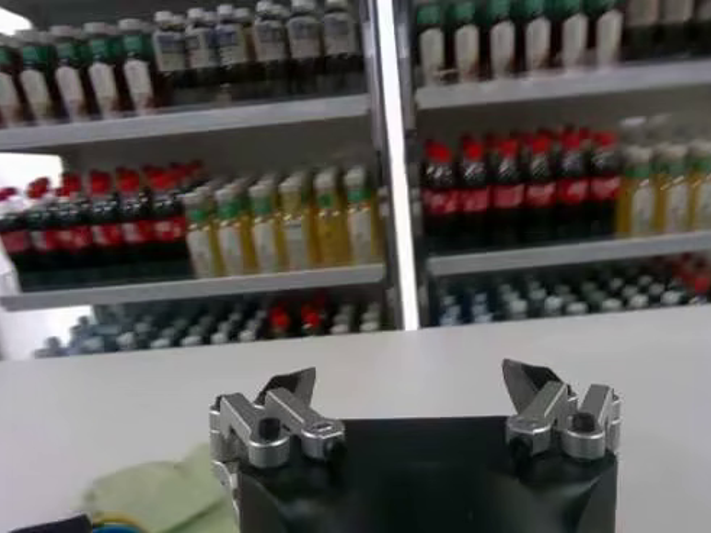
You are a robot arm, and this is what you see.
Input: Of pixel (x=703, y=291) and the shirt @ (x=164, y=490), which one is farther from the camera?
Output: Pixel (x=703, y=291) lies farther out.
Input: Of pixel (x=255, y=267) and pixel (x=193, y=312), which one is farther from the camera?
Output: Pixel (x=193, y=312) lies farther out.
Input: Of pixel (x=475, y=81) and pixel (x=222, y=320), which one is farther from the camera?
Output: Pixel (x=222, y=320) lies farther out.
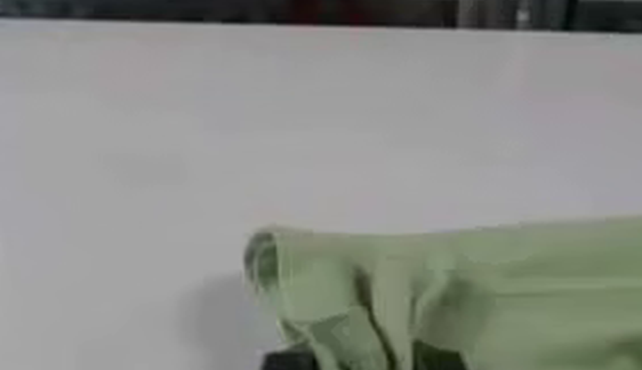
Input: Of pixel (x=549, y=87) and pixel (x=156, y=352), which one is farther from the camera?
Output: Pixel (x=549, y=87) lies farther out.
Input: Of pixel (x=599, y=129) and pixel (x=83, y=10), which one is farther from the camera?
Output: Pixel (x=83, y=10) lies farther out.
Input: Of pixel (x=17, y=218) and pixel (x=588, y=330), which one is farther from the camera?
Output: Pixel (x=17, y=218) lies farther out.
